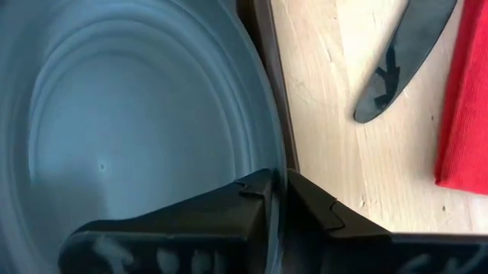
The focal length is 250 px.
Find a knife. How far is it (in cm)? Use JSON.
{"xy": [425, 15], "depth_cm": 12.5}
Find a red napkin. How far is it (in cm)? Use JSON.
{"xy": [461, 164], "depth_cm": 12.0}
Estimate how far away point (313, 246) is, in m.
0.06
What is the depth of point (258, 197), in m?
0.08
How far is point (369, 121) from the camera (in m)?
0.14
